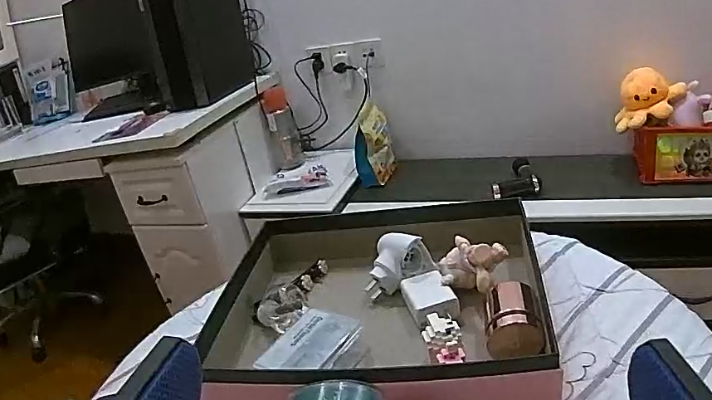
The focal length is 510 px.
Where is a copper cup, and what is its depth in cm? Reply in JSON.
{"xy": [514, 332], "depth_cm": 36.9}
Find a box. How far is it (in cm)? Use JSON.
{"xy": [483, 388], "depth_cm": 33.0}
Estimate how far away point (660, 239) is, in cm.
115.0
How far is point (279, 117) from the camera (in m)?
1.539
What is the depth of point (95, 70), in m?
1.587
